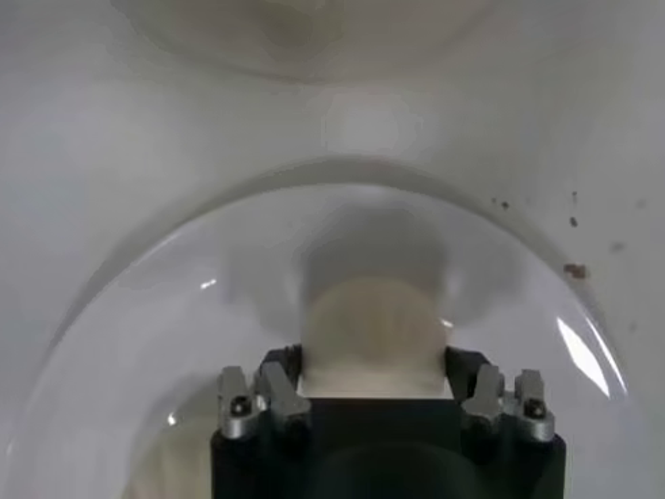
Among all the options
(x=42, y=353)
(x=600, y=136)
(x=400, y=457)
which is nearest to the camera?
(x=400, y=457)

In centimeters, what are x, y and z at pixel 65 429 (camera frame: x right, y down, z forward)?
(-13.1, 8.8, 22.2)

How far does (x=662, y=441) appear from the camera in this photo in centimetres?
24.9

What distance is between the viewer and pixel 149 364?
0.233m

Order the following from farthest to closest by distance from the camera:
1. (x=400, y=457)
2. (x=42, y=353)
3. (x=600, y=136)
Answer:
(x=600, y=136), (x=42, y=353), (x=400, y=457)

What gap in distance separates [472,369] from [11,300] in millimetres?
240

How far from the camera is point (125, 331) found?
0.754 ft

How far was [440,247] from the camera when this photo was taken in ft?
0.817

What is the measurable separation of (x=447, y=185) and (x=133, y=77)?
0.195 m

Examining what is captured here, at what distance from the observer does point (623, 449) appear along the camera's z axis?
241 millimetres

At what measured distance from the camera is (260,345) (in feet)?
0.789

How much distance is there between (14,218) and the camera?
0.816 ft

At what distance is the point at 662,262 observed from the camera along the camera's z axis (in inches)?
10.34

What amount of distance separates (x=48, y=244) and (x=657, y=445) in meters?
0.365

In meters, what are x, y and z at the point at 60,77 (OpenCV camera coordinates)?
(-0.157, -0.099, 0.261)

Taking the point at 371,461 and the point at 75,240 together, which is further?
the point at 75,240

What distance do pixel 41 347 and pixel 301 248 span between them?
0.147m

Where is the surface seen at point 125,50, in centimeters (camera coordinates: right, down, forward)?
(-12.1, -11.7, 26.5)

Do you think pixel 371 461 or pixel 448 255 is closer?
pixel 371 461

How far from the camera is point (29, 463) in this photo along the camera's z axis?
0.712 ft

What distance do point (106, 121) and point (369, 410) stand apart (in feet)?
0.715

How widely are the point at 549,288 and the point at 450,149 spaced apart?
10.0 cm

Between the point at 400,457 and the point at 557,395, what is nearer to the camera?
the point at 400,457
